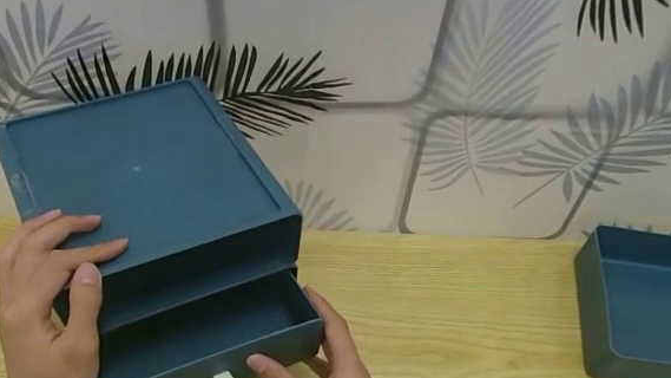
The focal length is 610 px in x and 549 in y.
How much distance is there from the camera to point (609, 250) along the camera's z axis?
2.442 feet

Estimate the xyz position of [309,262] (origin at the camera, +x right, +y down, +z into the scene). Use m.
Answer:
(-0.030, 0.095, 0.699)

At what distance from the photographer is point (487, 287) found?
0.689 m

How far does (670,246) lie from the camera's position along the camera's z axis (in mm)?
742

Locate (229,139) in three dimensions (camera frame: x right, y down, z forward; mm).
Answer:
(-88, -44, 509)

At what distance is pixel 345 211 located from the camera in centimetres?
71.6

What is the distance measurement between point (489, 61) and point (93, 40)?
1.137ft

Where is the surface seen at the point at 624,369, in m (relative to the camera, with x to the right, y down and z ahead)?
(0.287, 0.200, 0.602)

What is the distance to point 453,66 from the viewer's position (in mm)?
575

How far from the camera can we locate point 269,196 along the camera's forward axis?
18.36 inches

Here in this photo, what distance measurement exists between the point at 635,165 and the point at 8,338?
0.612 metres

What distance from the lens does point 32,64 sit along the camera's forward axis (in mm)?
560

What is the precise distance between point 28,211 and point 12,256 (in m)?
0.052

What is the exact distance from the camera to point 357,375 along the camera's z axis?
0.452 meters

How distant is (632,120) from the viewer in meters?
0.616
